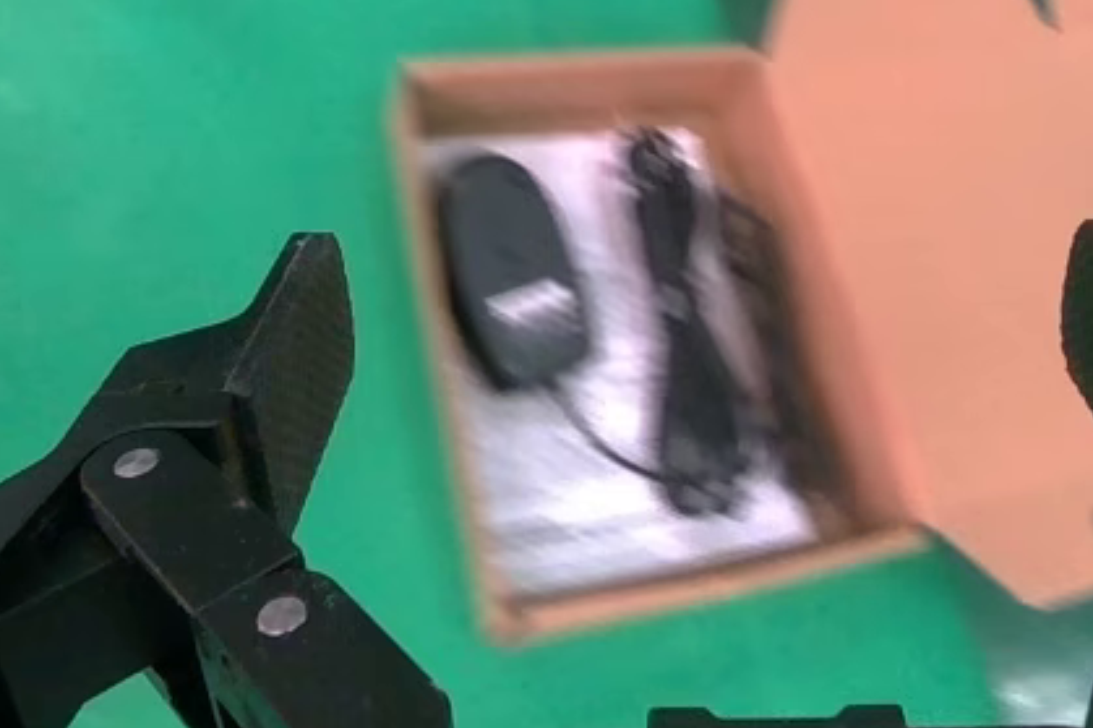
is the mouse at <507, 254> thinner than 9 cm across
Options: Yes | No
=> Yes
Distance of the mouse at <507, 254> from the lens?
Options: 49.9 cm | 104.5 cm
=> 49.9 cm
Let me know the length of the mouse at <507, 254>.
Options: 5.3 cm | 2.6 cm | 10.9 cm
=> 10.9 cm
